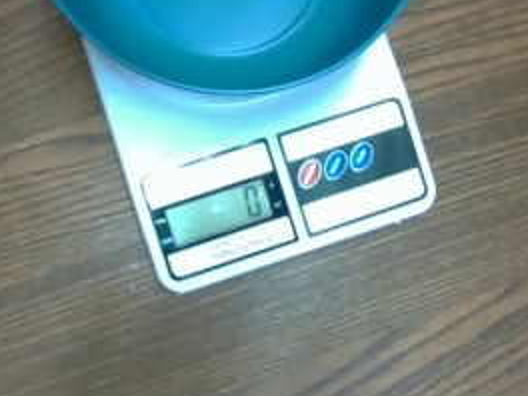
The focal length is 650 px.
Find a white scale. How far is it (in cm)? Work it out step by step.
Position in the image: (277, 173)
Opposite edges: (125, 172), (405, 86)
Size in the image = √((405 - 125)² + (172 - 86)²) = 293 px
Real size ≈ 15.2 cm
Depth = focal length × real size / size in the image = 650 × 15.2 / 293 = 33.7 cm
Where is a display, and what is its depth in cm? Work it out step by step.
Position in the image: (233, 209)
Opposite edges: (170, 230), (266, 198)
Size in the image = √((266 - 170)² + (230 - 198)²) = 101 px
Real size ≈ 5.2 cm
Depth = focal length × real size / size in the image = 650 × 5.2 / 101 = 33.5 cm
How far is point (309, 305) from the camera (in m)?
0.348
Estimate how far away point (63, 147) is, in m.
0.349
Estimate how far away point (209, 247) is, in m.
0.332
